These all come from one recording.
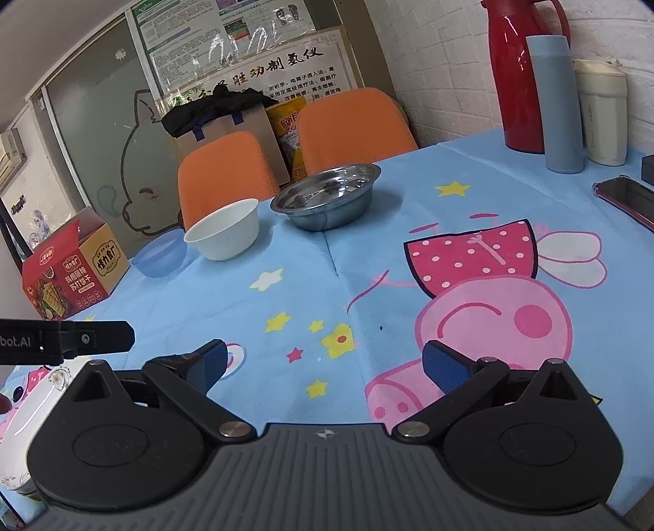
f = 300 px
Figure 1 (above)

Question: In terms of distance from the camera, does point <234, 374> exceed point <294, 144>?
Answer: nope

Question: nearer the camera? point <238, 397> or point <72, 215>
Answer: point <238, 397>

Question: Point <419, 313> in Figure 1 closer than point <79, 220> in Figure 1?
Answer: yep

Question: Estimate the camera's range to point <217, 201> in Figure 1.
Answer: about 943 mm

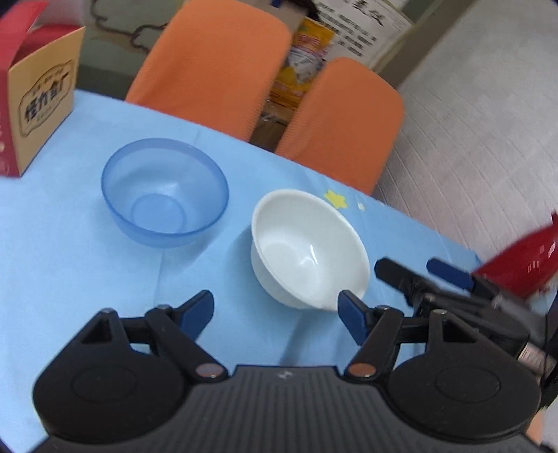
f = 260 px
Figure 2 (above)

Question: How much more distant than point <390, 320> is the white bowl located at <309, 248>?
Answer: about 171 mm

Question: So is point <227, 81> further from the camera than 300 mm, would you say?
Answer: yep

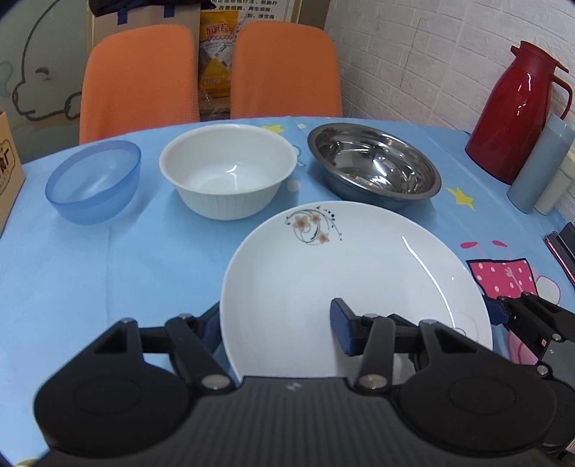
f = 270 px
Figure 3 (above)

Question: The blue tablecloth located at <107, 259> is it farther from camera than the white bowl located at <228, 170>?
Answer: nope

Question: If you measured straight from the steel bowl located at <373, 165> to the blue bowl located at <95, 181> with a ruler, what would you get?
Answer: about 306 mm

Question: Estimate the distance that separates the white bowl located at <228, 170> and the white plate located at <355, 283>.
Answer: about 166 mm

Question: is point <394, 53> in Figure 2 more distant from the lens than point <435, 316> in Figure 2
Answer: yep

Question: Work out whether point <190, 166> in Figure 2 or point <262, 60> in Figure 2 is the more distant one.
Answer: point <262, 60> in Figure 2

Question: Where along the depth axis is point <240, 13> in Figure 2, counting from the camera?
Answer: about 486 mm

